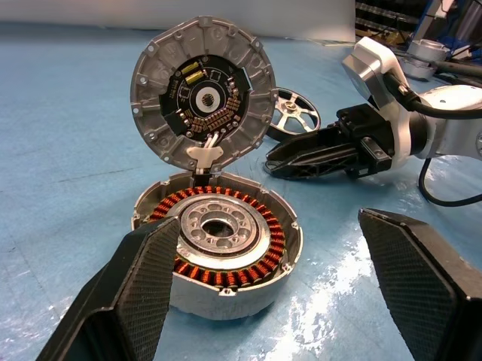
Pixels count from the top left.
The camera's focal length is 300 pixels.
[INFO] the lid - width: 83 mm
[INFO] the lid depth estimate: 169 mm
